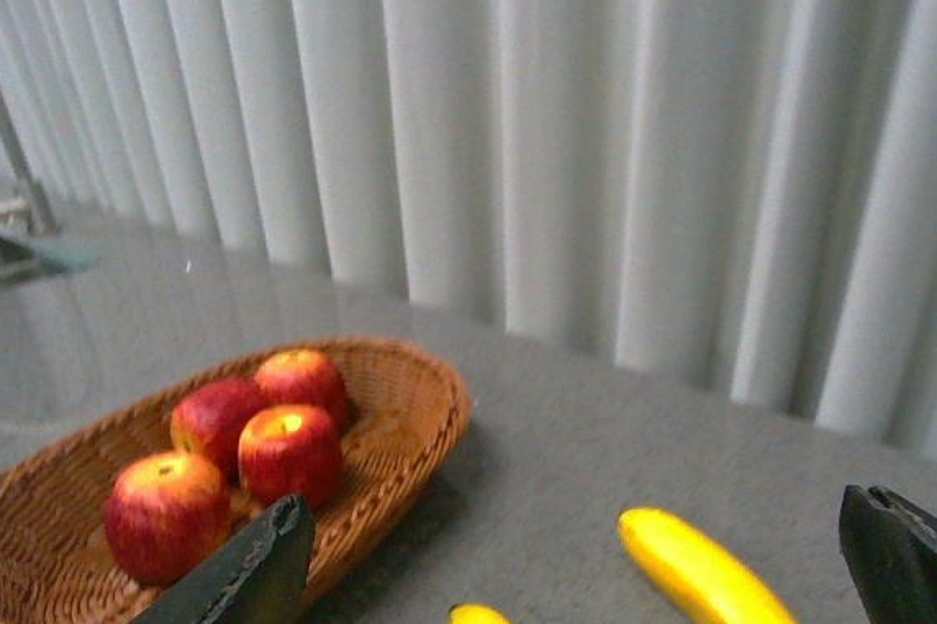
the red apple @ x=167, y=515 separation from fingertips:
34.9 centimeters
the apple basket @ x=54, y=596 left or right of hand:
left
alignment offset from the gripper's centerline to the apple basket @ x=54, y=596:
left 27.7 centimeters, down 24.8 centimeters
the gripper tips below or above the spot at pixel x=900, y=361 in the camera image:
below
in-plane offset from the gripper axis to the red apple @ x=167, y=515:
left 20.3 centimeters, down 19.7 centimeters
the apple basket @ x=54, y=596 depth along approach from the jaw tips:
18.8 centimeters
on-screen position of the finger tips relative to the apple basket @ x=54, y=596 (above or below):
above
